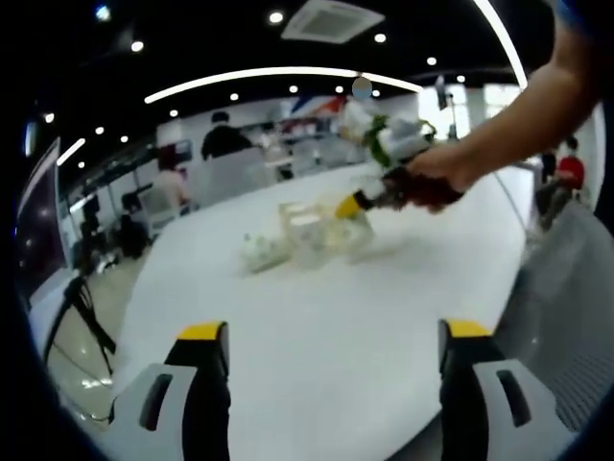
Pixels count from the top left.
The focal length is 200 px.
<question>Is the spot at pixel <415, 78> out past 1.6m from the camera? Yes or no?</question>
<answer>yes</answer>
<question>How distant is the spot at pixel <415, 78> from the spot at pixel <211, 235>? Tell me briefly.</question>
<answer>roughly 5.82m</answer>
<question>what depth is the spot at pixel <191, 154> at
Tell me briefly.</question>
<answer>About 2.39m.</answer>
<question>Camera distance of the spot at pixel <419, 331>? Tell me briefly.</question>
<answer>Close to 0.20m.</answer>
<question>How much is the distance from the spot at pixel <191, 154> to the spot at pixel <419, 331>? Tell me briefly.</question>
<answer>3.36m</answer>
